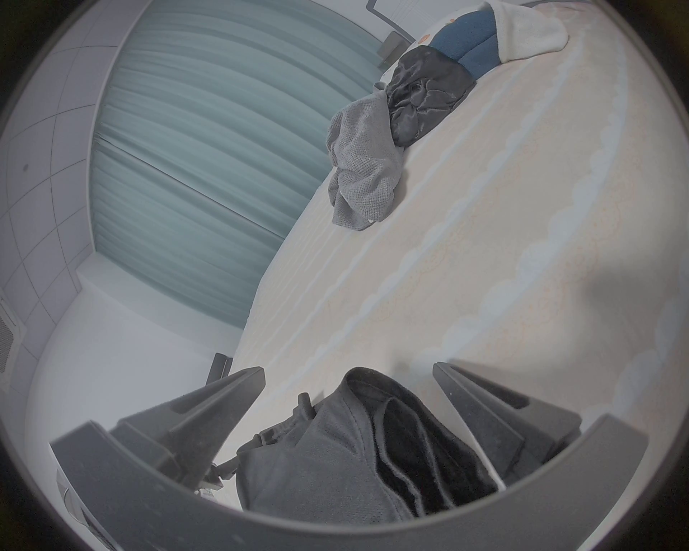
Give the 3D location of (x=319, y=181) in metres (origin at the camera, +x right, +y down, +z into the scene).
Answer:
(-0.182, -0.725, 1.327)

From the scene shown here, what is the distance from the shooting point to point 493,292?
0.086m

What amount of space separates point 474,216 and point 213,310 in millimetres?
2748

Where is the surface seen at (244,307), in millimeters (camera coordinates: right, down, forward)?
(-1228, 388, 2132)

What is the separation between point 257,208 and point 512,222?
5.386ft

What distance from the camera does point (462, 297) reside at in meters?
0.101

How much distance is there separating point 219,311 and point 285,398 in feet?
8.132

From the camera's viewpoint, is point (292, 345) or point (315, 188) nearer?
point (292, 345)

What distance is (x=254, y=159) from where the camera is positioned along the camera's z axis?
1.159 meters

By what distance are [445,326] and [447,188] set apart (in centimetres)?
12.5

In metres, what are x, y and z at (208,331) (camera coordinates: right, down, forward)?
(-1.769, 0.721, 2.044)

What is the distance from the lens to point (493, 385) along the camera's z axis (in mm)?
55

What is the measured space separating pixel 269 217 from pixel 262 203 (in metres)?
0.130

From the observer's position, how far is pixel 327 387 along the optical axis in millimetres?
168

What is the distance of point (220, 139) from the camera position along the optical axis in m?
1.016

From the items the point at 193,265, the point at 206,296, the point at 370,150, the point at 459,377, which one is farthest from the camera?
the point at 206,296

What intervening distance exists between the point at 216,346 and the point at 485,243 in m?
2.726

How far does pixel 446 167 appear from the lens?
16.0 cm

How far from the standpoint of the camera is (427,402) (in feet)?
0.284

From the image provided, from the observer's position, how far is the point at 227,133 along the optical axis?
3.276ft

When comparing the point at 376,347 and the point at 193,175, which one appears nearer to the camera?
the point at 376,347

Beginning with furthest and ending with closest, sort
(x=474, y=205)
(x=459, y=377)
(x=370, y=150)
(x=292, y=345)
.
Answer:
1. (x=292, y=345)
2. (x=370, y=150)
3. (x=474, y=205)
4. (x=459, y=377)

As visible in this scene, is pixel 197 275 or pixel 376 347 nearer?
pixel 376 347
